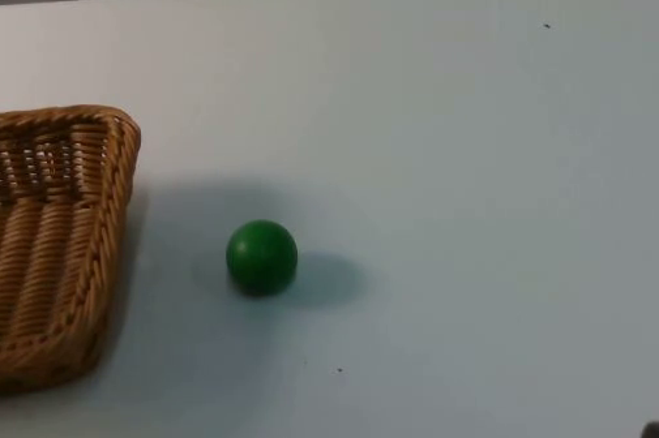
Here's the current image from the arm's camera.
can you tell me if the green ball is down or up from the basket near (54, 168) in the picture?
Down.

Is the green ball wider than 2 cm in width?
Yes.

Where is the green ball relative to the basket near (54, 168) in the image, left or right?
Right.

